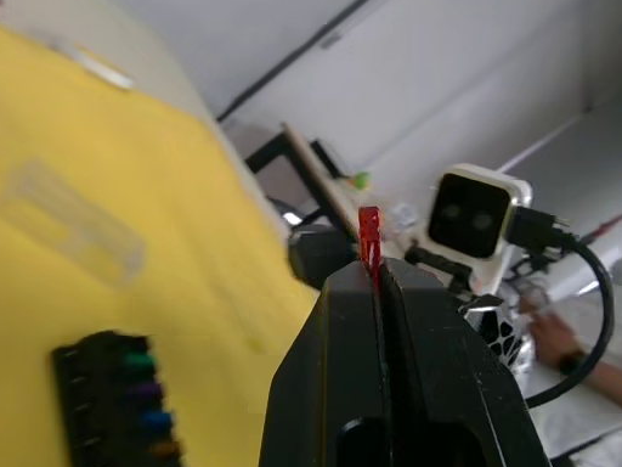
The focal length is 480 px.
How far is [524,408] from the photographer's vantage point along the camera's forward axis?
0.197 feet

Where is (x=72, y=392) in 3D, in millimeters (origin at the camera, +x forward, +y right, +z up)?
(223, -111, -74)

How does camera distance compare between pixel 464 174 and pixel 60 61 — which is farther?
pixel 60 61

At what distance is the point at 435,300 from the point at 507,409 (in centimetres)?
2.0

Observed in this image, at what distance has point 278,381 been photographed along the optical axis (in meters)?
0.066

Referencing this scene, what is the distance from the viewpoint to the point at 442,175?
0.270 m

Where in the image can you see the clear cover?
[68,220]

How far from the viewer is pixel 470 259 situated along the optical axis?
260mm

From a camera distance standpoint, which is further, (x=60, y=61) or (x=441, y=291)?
(x=60, y=61)

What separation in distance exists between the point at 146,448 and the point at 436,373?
191mm

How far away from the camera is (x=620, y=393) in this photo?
0.989 meters

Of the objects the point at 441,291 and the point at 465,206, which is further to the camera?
the point at 465,206

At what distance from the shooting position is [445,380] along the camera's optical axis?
61 millimetres

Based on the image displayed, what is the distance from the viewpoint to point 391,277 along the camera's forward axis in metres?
0.085

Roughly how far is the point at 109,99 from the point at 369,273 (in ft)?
1.645

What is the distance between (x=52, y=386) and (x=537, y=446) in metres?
0.232

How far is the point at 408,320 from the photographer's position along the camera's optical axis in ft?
0.230

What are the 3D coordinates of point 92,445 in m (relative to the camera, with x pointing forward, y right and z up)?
(0.208, -0.095, -0.092)
